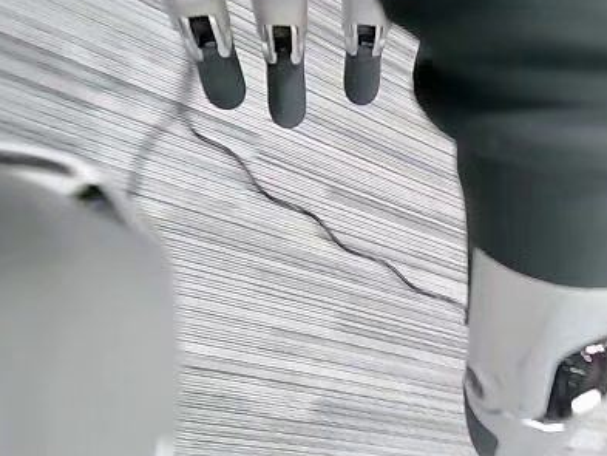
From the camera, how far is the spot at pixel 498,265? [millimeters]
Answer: 71 millimeters.
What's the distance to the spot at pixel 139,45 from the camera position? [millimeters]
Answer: 526 millimeters.
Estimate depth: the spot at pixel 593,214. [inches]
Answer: 2.3 inches.
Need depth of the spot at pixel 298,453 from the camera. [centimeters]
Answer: 60.8 centimeters.
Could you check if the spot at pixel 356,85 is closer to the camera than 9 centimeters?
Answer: No.
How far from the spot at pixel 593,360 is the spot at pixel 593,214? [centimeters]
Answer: 3.9 centimeters.
